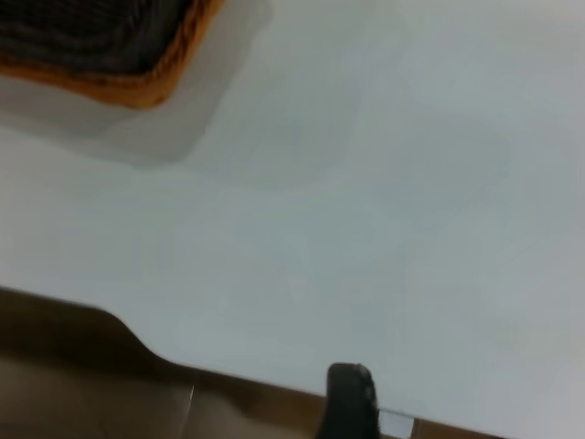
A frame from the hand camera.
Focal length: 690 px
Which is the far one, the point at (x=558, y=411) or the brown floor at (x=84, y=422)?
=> The brown floor at (x=84, y=422)
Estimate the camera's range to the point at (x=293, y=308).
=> 45.5 centimeters
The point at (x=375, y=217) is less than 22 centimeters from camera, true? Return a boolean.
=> False
